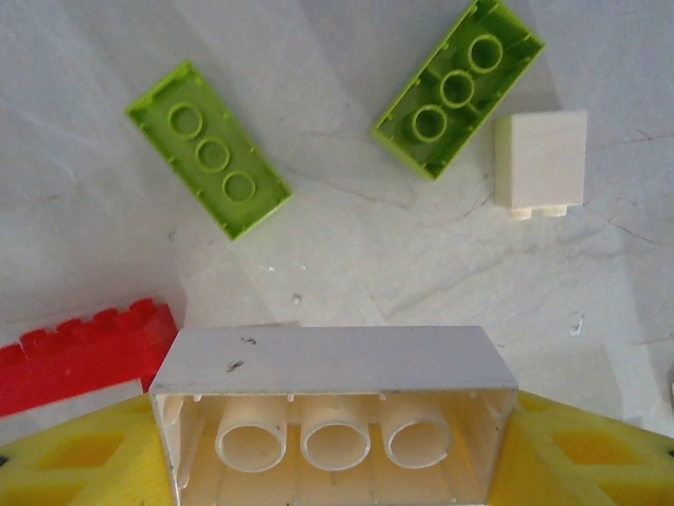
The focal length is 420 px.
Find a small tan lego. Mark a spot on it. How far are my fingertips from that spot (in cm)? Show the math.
Where the fingertips would meet: at (334, 410), depth ≈ 9.3 cm
Small tan lego: at (540, 160), depth ≈ 16.6 cm
Forward = object depth - fingertip depth = 16.6 - 9.3 = 7.3 cm
Right of the fingertips ≈ 8.4 cm
Down from the fingertips ≈ -7.3 cm
Straight-line distance = √(forward² + right² + down²) = √(7.3² + 8.4² + (-7.3)²) = 13.3 cm
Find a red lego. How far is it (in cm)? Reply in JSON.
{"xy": [84, 352], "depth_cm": 15.2}
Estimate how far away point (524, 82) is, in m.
0.17
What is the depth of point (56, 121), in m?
0.16
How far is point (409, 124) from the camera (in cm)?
15.5
